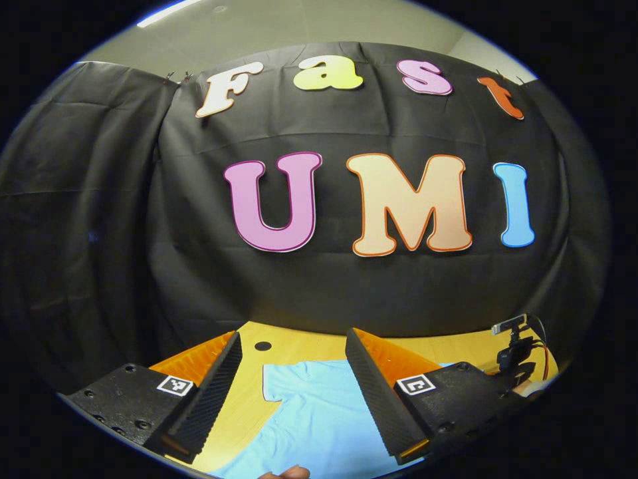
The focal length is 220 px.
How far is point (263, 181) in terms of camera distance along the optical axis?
1.861ft

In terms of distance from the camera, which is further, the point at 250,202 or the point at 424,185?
the point at 250,202

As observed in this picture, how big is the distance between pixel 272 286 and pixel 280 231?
0.656ft

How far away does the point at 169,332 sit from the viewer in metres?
0.67

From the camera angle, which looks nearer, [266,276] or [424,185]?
[424,185]

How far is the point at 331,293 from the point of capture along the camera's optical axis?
0.59 metres

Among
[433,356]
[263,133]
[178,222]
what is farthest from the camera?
[178,222]

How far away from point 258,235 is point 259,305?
0.28 meters

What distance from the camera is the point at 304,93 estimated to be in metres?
0.50

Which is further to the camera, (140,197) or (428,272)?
(140,197)

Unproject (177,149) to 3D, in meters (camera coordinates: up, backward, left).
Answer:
(0.404, -0.613, 0.532)

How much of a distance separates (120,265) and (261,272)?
1.804ft

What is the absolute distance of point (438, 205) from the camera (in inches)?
18.93

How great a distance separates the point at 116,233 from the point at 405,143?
989 millimetres

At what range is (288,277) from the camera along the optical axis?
0.61 meters

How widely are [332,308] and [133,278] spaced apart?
74.4cm

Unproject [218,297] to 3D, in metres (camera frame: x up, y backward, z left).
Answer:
(-0.241, -0.688, 0.365)

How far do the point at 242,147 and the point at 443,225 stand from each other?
0.62m

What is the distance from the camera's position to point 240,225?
60.7cm

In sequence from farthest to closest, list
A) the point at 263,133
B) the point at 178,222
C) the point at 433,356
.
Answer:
the point at 178,222
the point at 263,133
the point at 433,356

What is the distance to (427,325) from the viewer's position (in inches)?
21.40

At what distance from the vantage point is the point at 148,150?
586 millimetres

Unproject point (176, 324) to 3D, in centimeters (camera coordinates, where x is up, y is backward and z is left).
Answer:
(-40.7, -67.5, 58.8)
